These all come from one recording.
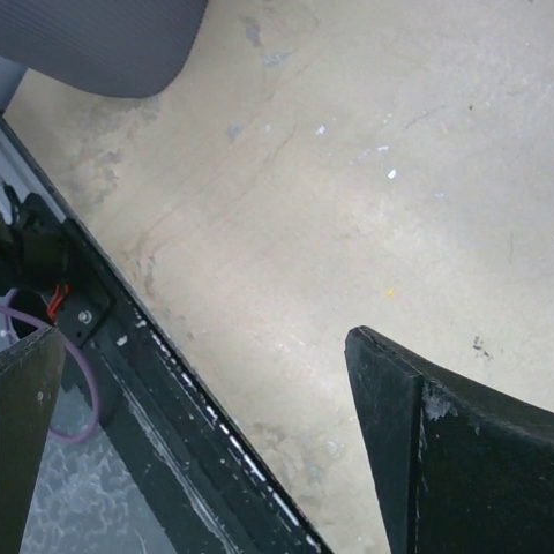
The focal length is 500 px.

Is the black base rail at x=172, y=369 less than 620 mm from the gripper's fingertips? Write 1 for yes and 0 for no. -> 1
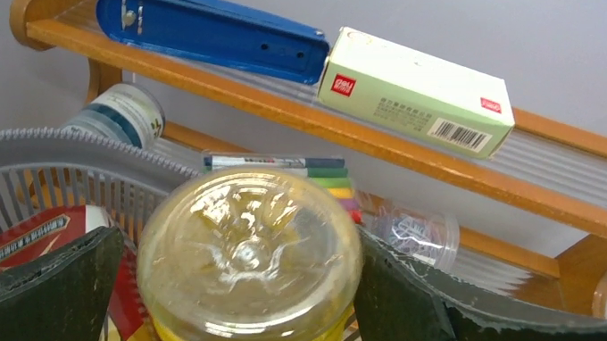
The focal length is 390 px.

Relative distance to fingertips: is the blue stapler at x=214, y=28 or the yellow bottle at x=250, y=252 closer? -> The yellow bottle
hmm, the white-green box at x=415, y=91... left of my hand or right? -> Right
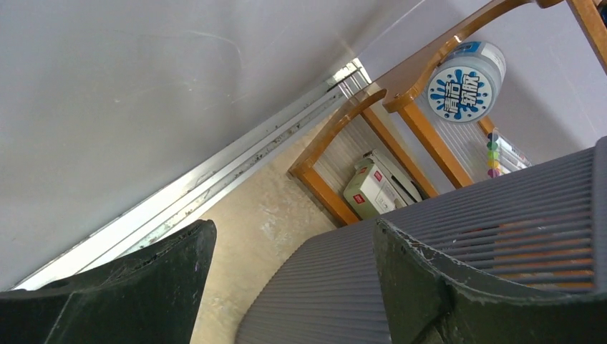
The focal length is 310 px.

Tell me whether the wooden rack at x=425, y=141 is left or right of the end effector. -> Right
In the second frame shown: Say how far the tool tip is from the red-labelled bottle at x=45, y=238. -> About 82 mm
